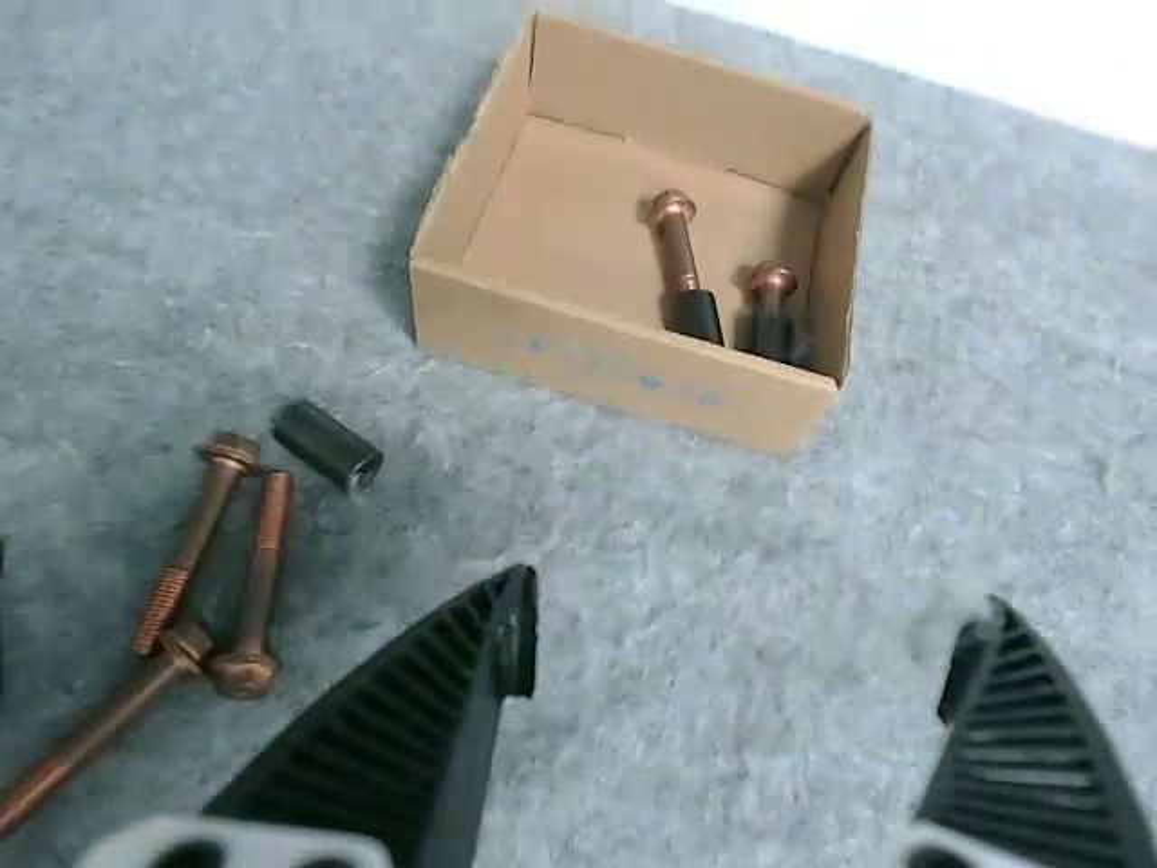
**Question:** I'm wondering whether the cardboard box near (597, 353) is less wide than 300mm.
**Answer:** yes

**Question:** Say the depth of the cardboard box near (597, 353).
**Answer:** 291mm

